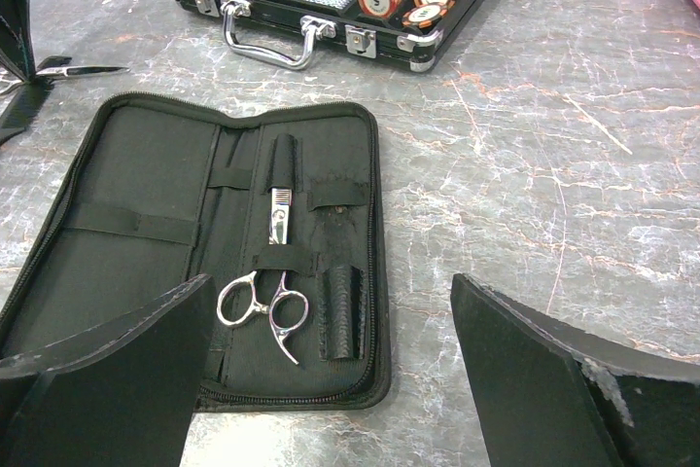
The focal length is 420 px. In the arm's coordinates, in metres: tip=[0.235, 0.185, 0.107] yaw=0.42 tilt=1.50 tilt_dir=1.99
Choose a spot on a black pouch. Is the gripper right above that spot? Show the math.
Black pouch: pixel (157, 221)
Going straight down, the gripper lands at: (353, 359)
Gap right in the image ~ -0.125 m
Gap up in the image ~ 0.093 m
Image right, in the arm's axes = (cos(yaw), sin(yaw)) = (cos(0.42), sin(0.42)) = (0.913, 0.408)
Image up, in the arm's axes = (-sin(yaw), cos(yaw)) = (-0.408, 0.913)
Move = gap right * image right + gap up * image up = -0.125 * (0.913, 0.408) + 0.093 * (-0.408, 0.913) = (-0.152, 0.034) m
Goal = tip + move = (0.235, 0.185) + (-0.152, 0.034) = (0.083, 0.219) m
Distance to move = sqrt((-0.152)**2 + 0.034**2) = 0.156 m
Lined up (within 0.02 m)? 0.156 >= 0.02, so no
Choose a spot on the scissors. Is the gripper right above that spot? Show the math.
Scissors: pixel (280, 194)
Going straight down, the gripper lands at: (353, 359)
Gap right in the image ~ -0.047 m
Gap up in the image ~ 0.114 m
Image right, in the arm's axes = (cos(yaw), sin(yaw)) = (cos(0.42), sin(0.42)) = (0.913, 0.408)
Image up, in the arm's axes = (-sin(yaw), cos(yaw)) = (-0.408, 0.913)
Move = gap right * image right + gap up * image up = -0.047 * (0.913, 0.408) + 0.114 * (-0.408, 0.913) = (-0.089, 0.085) m
Goal = tip + move = (0.235, 0.185) + (-0.089, 0.085) = (0.146, 0.270) m
Distance to move = sqrt((-0.089)**2 + 0.085**2) = 0.123 m
Lined up (within 0.02 m)? 0.123 >= 0.02, so no
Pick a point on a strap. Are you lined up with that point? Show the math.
Strap: pixel (97, 218)
Going straight down, the gripper lands at: (353, 359)
Gap right in the image ~ -0.156 m
Gap up in the image ~ 0.087 m
Image right, in the arm's axes = (cos(yaw), sin(yaw)) = (cos(0.42), sin(0.42)) = (0.913, 0.408)
Image up, in the arm's axes = (-sin(yaw), cos(yaw)) = (-0.408, 0.913)
Move = gap right * image right + gap up * image up = -0.156 * (0.913, 0.408) + 0.087 * (-0.408, 0.913) = (-0.178, 0.016) m
Goal = tip + move = (0.235, 0.185) + (-0.178, 0.016) = (0.057, 0.201) m
Distance to move = sqrt((-0.178)**2 + 0.016**2) = 0.179 m
Lined up (within 0.02 m)? 0.179 >= 0.02, so no
